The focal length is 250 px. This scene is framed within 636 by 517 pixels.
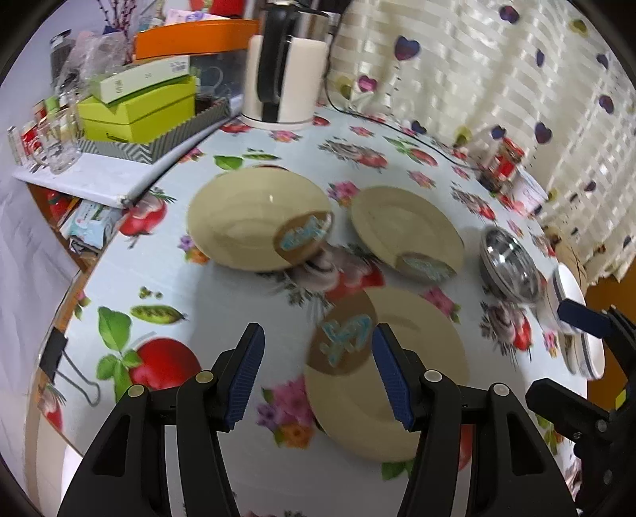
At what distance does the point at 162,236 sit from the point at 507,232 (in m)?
0.443

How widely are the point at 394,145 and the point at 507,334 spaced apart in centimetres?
40.5

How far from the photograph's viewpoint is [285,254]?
0.211m

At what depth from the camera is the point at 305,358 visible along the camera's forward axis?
0.544 feet

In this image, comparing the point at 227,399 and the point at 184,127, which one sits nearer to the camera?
the point at 227,399

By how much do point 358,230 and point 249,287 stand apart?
0.119 m

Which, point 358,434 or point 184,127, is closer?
point 358,434

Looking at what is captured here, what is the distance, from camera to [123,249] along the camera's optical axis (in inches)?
7.67

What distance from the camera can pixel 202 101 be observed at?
0.352 metres

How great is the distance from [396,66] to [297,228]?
0.466m

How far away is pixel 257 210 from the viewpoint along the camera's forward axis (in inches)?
9.68

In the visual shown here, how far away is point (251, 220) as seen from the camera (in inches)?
9.31

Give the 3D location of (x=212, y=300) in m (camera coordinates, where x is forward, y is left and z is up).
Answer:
(0.190, 0.087, -0.028)

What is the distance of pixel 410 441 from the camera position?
14.2 centimetres

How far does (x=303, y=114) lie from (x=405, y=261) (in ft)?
1.056

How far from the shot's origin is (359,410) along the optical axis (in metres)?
0.157

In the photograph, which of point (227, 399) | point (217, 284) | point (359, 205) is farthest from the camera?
point (359, 205)

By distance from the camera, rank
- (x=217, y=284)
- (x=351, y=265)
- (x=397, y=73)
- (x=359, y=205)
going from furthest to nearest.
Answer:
1. (x=397, y=73)
2. (x=359, y=205)
3. (x=351, y=265)
4. (x=217, y=284)

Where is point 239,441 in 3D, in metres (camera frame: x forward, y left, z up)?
(0.133, 0.053, -0.121)

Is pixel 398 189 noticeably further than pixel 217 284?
Yes

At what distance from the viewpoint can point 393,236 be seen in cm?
26.2

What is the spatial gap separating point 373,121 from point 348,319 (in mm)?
522

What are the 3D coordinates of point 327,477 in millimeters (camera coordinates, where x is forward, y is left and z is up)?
(127, -8, -149)
